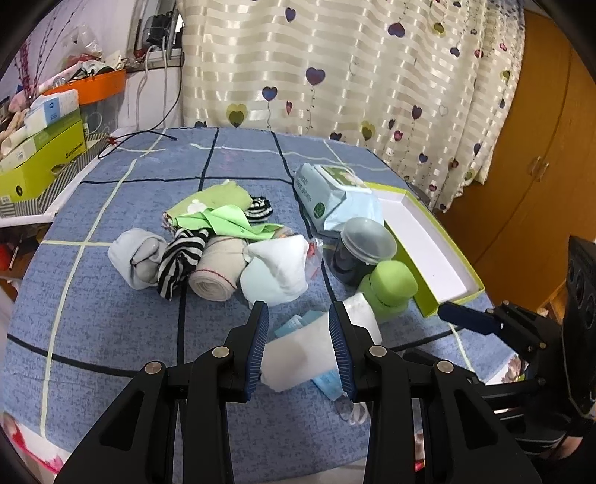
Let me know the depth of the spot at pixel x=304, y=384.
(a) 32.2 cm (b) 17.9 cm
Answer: b
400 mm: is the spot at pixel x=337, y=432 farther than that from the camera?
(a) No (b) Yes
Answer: a
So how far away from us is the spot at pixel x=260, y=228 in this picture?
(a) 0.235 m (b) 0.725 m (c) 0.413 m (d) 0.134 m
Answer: a
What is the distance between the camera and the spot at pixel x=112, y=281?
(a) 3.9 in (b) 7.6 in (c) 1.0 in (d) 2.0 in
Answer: b
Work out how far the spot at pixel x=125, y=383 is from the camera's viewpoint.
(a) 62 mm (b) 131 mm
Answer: b
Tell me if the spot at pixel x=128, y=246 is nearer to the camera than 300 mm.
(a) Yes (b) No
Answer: a
